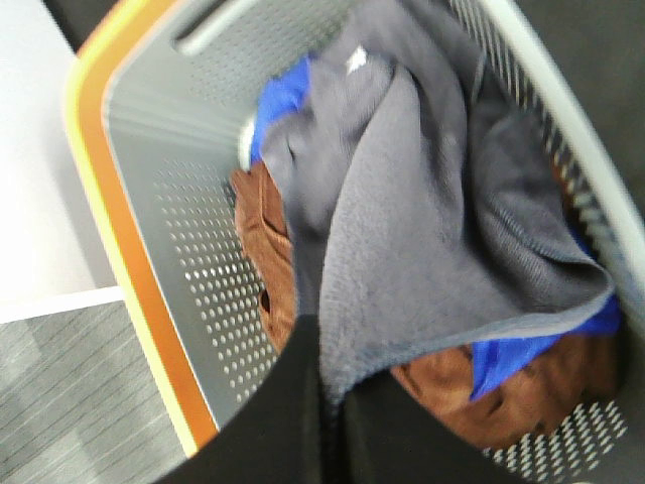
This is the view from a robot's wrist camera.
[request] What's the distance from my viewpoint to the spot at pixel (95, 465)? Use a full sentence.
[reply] From the lens, the spot at pixel (95, 465) is about 60.4 inches away.
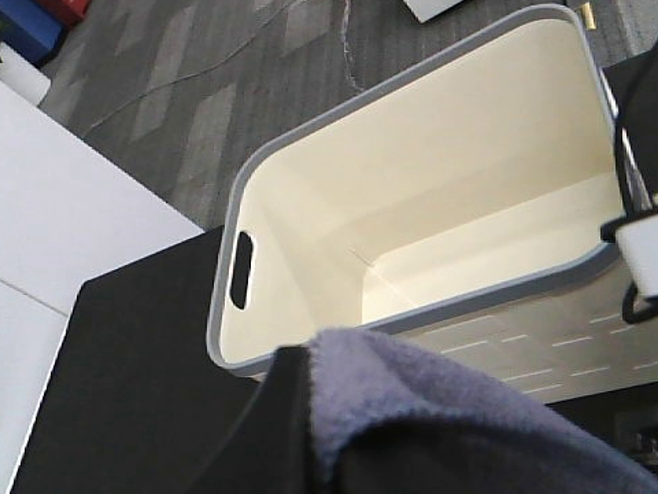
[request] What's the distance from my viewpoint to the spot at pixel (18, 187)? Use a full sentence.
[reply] From the lens, the spot at pixel (18, 187) is about 50.5 inches away.
